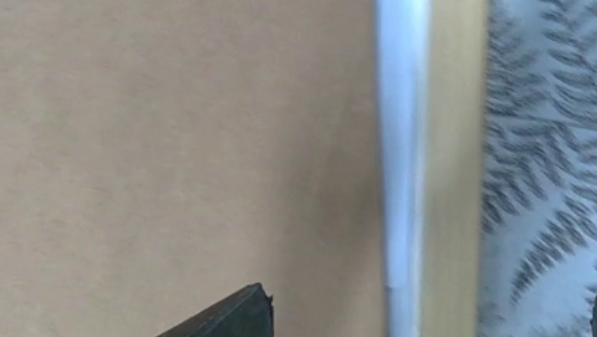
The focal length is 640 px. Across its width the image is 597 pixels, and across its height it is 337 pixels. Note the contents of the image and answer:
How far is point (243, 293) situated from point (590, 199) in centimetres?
9.5

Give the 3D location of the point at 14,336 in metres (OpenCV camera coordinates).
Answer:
(-0.088, 0.054, 0.219)

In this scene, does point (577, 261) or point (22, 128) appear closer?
point (577, 261)

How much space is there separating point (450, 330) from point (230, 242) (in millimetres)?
70

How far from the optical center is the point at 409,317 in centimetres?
17.6

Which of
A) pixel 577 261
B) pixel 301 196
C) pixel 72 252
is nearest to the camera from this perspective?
pixel 577 261

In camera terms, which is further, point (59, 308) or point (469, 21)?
point (59, 308)

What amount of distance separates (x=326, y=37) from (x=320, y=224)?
5.4cm

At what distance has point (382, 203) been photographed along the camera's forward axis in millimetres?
181

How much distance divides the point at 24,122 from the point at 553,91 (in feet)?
0.533

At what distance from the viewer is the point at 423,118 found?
0.566 feet

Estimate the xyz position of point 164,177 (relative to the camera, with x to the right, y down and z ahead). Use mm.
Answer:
(-39, 3, 205)

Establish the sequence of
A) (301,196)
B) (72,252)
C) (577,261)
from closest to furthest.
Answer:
(577,261) → (301,196) → (72,252)

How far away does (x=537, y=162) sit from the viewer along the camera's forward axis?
6.60 inches

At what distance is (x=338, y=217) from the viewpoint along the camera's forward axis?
186mm

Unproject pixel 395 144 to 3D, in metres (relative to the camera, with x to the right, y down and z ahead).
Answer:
(0.027, -0.007, 0.178)

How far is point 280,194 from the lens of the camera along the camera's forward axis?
192 mm

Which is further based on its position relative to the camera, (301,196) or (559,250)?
(301,196)

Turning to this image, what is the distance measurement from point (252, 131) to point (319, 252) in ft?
0.133

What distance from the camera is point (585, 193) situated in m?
0.163

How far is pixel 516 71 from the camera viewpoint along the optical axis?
0.171 meters

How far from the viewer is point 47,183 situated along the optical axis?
0.218m

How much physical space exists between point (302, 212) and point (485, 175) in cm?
5.4
